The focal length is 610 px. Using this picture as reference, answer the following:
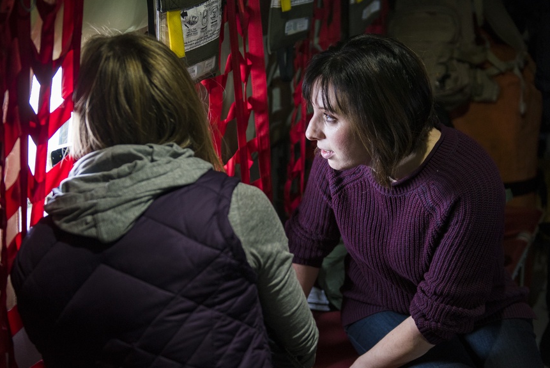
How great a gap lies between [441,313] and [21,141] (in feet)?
2.89

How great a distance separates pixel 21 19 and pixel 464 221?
911mm

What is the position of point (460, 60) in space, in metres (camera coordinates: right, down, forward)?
(0.70, -0.46, 2.28)

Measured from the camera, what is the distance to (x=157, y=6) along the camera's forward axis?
126 centimetres

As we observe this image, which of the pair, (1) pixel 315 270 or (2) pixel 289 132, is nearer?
(1) pixel 315 270

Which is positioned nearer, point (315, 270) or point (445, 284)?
point (445, 284)

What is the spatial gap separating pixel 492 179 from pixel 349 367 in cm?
61

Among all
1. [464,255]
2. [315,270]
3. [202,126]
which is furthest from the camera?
[315,270]

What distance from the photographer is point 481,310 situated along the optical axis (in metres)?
1.31

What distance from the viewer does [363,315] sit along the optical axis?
59.2 inches

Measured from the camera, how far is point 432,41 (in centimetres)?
225

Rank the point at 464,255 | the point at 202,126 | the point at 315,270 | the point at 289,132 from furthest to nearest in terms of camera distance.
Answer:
the point at 289,132
the point at 315,270
the point at 464,255
the point at 202,126

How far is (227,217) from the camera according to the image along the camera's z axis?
0.87 m

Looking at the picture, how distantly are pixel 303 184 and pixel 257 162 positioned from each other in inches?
10.9

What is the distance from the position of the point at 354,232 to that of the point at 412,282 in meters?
0.17

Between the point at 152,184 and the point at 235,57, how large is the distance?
708mm

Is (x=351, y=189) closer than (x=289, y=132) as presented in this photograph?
Yes

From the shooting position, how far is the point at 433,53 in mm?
2218

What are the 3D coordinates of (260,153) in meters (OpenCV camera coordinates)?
(-0.04, -0.08, 1.69)

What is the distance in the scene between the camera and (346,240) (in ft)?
4.77

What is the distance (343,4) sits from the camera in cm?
223

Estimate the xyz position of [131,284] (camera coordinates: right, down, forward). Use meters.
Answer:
(-0.20, 0.14, 0.85)

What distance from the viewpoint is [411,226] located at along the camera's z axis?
4.27 feet
